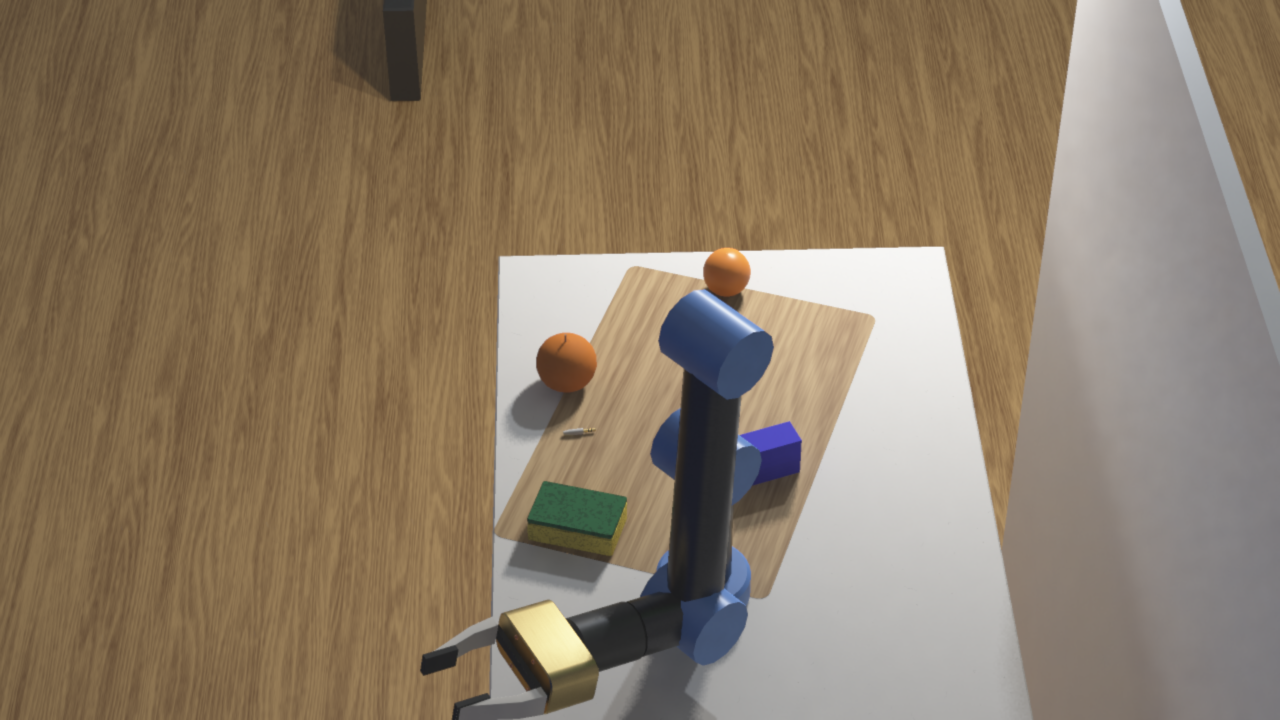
(1) Guess how far point [476, 367] is from the lens.
Solution: roughly 4.09 metres
(2) The ball near [726, 272]: more than 5.8 metres from the lens or not?
Solution: no
(3) Nearer to camera: point [664, 69], or the sponge near [577, 518]?
Solution: the sponge near [577, 518]
(4) What's the straight distance from the block near [776, 451] over to point [610, 431]?
Solution: roughly 0.20 metres
(5) From the camera's point of view, which is nearer: the block near [776, 451] or point [320, 499]?
Solution: the block near [776, 451]
